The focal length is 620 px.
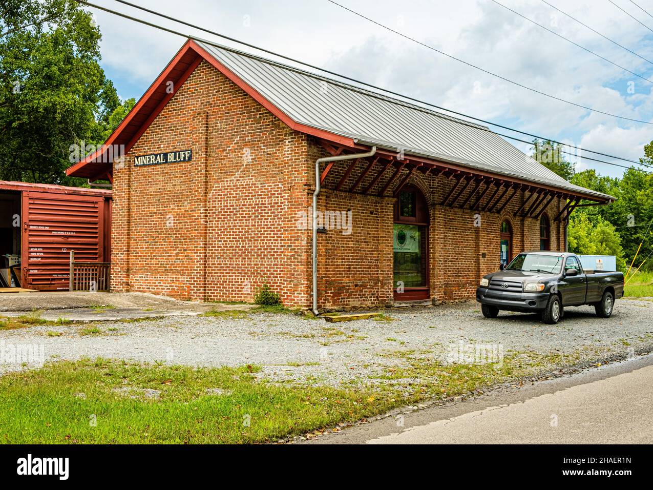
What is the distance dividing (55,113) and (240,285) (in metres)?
19.9

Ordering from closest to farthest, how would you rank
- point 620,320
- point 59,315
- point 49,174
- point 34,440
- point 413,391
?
point 34,440, point 413,391, point 59,315, point 620,320, point 49,174

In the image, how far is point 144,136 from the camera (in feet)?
64.3

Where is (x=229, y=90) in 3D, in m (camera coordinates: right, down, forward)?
(-2.78, -4.41, 17.61)

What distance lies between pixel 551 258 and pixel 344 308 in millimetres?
5718

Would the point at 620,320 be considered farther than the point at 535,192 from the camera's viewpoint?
No

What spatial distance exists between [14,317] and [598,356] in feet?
37.8

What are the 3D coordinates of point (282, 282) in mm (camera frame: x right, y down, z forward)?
(-1157, 988, 16199)

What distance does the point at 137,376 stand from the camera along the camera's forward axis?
7761 mm

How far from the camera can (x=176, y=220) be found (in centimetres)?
1845

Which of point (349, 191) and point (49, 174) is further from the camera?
point (49, 174)

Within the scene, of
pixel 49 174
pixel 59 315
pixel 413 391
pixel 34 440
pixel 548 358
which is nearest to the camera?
pixel 34 440

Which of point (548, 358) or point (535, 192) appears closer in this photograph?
point (548, 358)

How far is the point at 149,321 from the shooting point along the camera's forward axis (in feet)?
44.4

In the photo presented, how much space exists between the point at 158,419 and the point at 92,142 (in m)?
32.4

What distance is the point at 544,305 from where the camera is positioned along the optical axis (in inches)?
600

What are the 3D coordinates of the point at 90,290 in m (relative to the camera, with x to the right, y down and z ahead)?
(-8.00, 1.55, 20.89)

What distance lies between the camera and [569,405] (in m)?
7.06

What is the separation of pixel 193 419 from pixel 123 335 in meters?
6.02

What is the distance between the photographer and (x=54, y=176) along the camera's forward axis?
3791 cm

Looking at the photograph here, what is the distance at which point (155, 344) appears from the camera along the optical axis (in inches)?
413

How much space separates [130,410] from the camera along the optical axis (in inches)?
243
